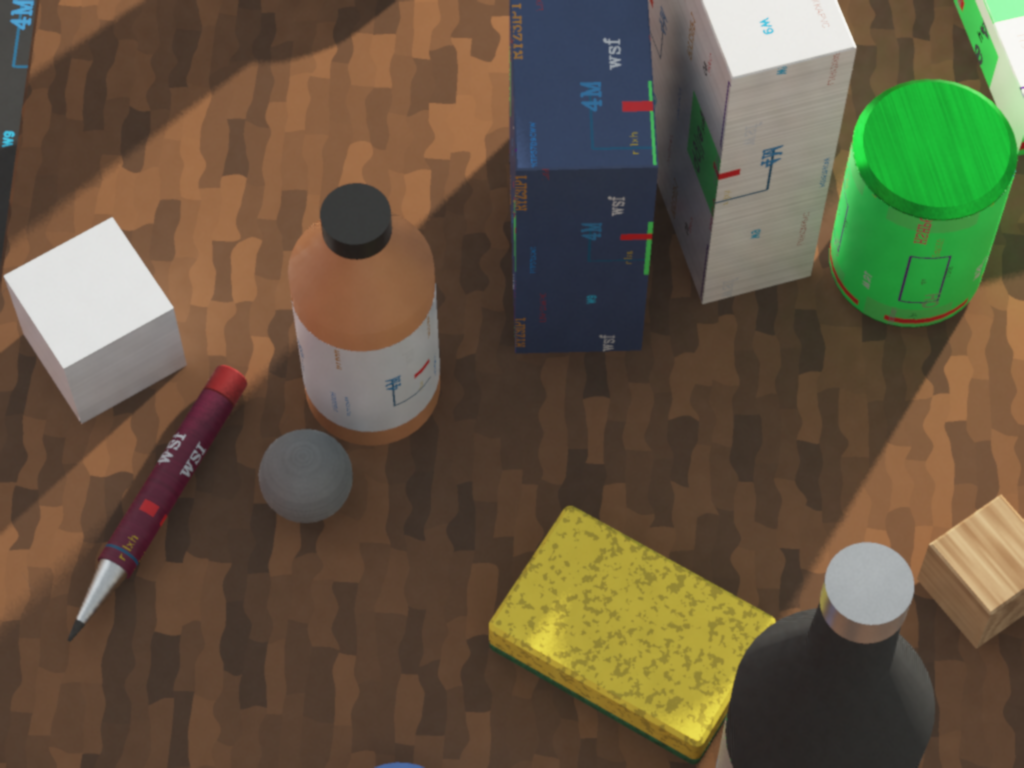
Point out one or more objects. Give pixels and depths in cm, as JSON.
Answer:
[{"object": "bottle", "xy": [835, 677], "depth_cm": 95.6}, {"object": "ball", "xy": [305, 476], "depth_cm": 122.0}]

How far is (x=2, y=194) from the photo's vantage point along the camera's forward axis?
2.334m

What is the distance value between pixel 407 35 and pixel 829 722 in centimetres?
52.6

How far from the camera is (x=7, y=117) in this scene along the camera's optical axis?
2.369 meters

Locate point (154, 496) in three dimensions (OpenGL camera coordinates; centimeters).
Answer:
(-16.3, -5.1, -124.2)

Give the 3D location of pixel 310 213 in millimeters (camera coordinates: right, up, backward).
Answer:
(-98, 83, -1329)

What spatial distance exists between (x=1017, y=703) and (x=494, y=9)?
0.441 meters

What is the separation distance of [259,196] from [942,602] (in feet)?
1.265

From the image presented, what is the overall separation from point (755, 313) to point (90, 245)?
0.317 m

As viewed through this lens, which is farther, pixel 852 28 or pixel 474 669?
pixel 852 28

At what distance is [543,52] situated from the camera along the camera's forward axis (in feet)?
3.840

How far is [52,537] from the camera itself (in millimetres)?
1251

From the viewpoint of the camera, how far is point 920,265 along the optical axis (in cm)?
124.2

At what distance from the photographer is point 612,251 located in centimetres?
120.8

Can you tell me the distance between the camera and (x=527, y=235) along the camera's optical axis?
119.3 cm

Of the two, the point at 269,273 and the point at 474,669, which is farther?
the point at 269,273

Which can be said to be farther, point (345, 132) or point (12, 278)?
point (345, 132)

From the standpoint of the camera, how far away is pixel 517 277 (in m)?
1.227
